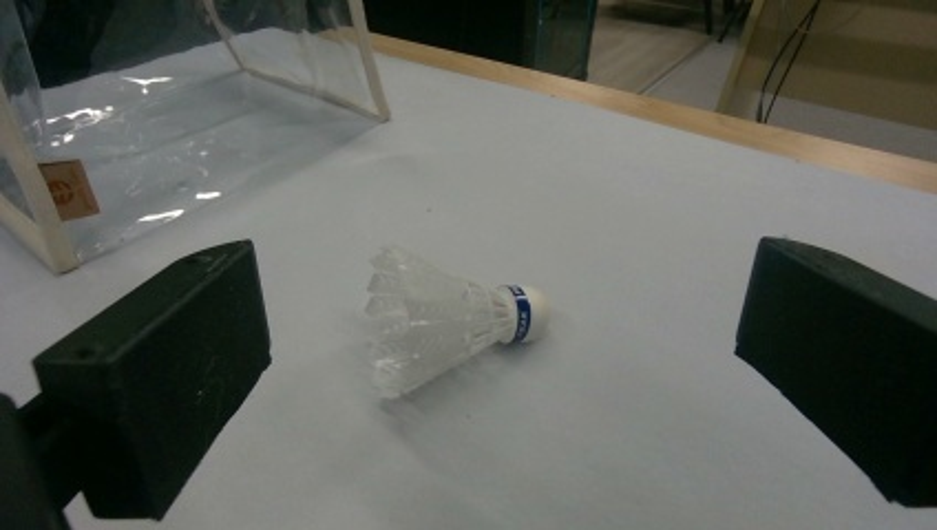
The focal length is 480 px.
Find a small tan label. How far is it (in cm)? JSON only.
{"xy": [69, 186], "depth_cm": 25.1}
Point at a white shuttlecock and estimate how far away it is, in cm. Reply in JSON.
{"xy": [443, 321], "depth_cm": 18.9}
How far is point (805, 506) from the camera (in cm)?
16.7
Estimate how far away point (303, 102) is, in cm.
42.6
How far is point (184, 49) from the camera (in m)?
0.510
